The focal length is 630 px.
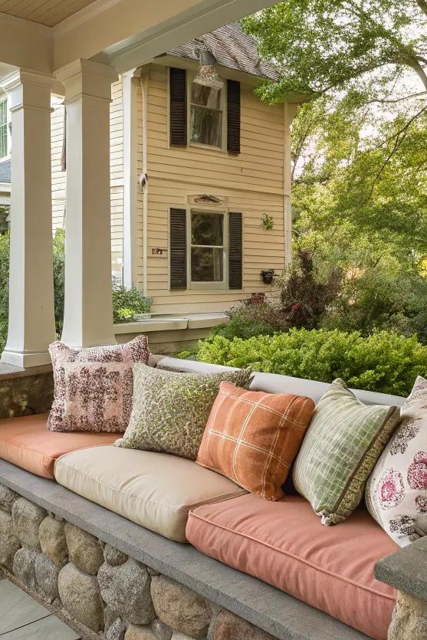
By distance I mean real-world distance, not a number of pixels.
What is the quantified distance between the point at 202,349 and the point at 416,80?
6858mm

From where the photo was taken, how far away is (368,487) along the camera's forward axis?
6.64ft

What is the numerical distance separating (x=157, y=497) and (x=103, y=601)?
0.48m

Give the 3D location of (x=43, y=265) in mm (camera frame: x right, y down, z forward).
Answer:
(-1110, -355, 3990)

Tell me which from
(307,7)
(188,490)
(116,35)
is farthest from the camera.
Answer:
(307,7)

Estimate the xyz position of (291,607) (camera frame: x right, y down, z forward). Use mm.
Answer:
(206, 778, 1760)

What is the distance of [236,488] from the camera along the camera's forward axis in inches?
92.6

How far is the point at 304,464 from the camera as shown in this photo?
2.22 m

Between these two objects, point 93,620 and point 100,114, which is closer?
point 93,620

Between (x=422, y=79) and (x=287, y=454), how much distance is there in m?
7.64

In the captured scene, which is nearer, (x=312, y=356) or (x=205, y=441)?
(x=205, y=441)

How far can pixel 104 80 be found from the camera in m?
3.85

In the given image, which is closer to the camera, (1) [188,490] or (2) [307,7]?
(1) [188,490]

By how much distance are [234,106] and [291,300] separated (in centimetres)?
361

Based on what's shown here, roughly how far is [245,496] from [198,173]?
6.72 m

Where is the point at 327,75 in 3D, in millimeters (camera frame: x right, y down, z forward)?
(1482, -3222, 8375)

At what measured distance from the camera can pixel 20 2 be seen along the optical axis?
3.54 meters

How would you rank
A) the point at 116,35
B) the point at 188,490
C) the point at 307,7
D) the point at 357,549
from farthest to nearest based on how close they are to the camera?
the point at 307,7 > the point at 116,35 > the point at 188,490 > the point at 357,549

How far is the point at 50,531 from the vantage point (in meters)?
2.59

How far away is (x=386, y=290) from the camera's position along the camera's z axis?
6.72 m

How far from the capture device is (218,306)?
8.79m

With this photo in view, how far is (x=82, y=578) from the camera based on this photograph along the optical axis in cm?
244

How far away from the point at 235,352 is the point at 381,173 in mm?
6633
